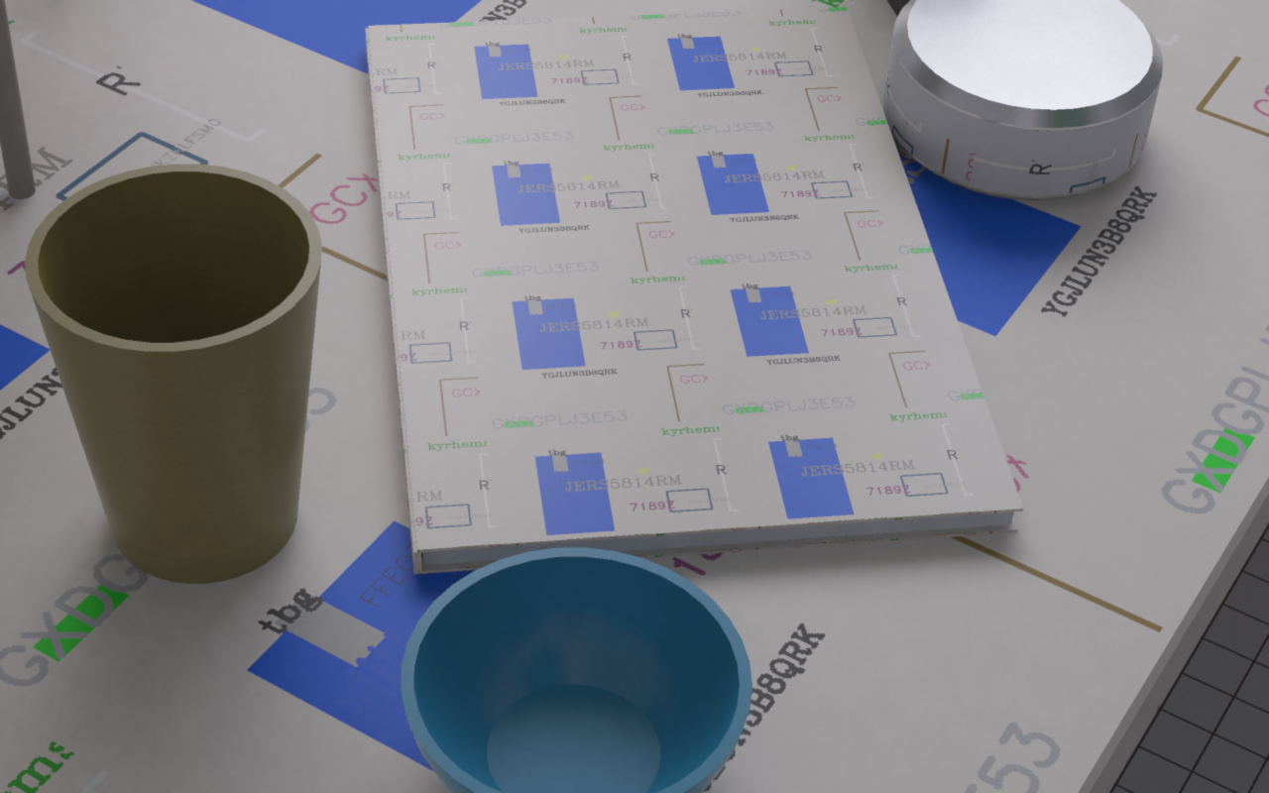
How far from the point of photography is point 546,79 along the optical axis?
75.8 centimetres

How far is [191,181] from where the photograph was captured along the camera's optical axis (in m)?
0.588

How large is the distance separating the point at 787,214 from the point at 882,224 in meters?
0.029

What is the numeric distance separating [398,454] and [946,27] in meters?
0.232

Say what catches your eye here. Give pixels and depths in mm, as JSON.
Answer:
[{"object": "can", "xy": [1022, 92], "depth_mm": 720}, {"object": "book", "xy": [665, 293], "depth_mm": 684}]

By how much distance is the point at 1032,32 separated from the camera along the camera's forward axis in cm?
74.4

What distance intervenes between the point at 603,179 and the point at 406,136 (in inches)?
2.51

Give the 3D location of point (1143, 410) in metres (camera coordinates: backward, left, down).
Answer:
(-0.670, -0.144, 0.004)

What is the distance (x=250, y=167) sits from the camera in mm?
733

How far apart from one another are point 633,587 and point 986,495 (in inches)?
4.31

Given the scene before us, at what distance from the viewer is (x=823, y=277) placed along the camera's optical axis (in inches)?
27.28

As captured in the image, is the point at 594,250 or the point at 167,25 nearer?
the point at 594,250

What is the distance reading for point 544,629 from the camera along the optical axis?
0.583m

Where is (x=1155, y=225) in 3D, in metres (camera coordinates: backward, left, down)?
(-0.732, -0.161, -0.053)

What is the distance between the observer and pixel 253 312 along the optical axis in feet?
1.992

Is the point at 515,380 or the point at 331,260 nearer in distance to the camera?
the point at 515,380

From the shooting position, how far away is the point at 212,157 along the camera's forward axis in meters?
0.736

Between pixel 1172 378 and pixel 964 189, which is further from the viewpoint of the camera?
pixel 964 189
